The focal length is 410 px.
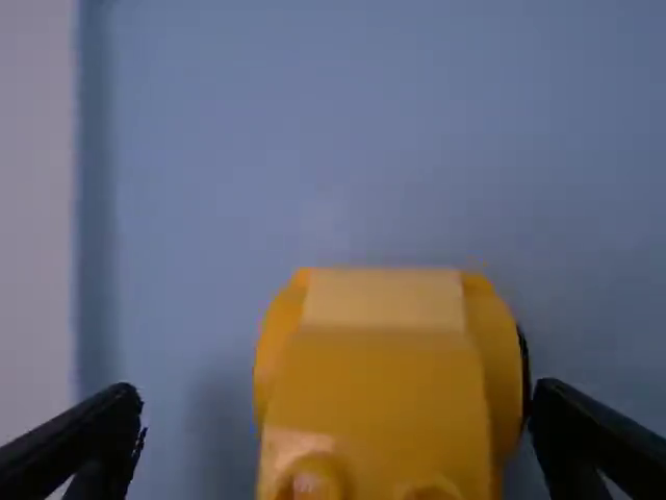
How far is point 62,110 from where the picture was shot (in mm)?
177

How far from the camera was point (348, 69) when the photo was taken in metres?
0.158

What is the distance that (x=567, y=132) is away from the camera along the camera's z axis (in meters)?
0.136

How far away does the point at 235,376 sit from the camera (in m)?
0.127

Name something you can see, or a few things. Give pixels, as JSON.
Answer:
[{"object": "yellow-orange plastic block assembly", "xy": [385, 386]}]

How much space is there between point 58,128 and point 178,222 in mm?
80

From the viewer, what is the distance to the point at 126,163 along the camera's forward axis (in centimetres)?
16.2

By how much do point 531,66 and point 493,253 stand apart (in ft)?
0.240

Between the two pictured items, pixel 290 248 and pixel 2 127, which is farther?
pixel 2 127

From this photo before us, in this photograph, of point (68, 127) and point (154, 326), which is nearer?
point (154, 326)

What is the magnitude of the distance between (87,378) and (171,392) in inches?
1.26

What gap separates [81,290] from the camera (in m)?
0.146

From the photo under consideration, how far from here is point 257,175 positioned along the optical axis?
0.488ft

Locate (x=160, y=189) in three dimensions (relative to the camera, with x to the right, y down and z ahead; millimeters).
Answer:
(-66, -25, 154)

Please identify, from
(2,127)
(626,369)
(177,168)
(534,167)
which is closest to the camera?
(626,369)

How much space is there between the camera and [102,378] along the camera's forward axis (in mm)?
135

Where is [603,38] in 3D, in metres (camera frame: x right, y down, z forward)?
(0.096, -0.078, 0.145)

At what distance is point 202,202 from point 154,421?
75mm
